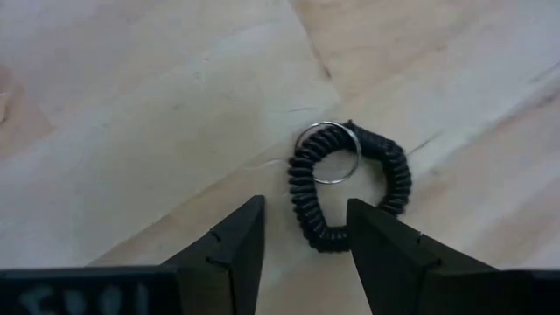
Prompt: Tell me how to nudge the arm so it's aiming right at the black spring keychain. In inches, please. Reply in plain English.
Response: The alignment correction needed for the black spring keychain in the gripper's own frame is 0.5 in to the right and 1.1 in up.

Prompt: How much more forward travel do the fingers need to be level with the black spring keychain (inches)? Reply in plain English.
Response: Along where the gripper points, the separation between its tips and the black spring keychain is 0.3 in.

